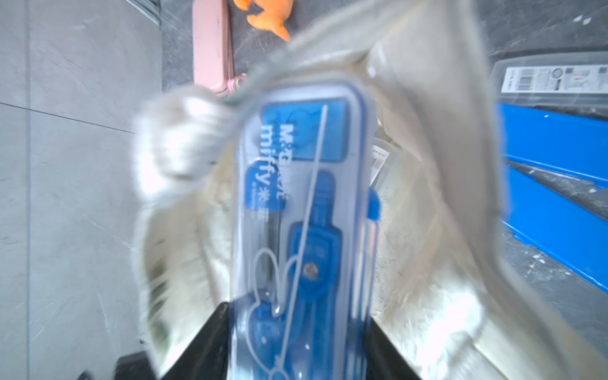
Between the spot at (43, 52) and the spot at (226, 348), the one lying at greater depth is the spot at (43, 52).
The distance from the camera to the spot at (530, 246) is 23 cm.
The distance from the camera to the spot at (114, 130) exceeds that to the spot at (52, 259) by 8 cm.
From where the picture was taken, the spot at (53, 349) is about 37 cm away.
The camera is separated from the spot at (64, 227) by 38 cm.
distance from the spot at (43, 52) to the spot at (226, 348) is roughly 56 cm
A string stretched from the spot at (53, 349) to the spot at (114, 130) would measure 39 cm.
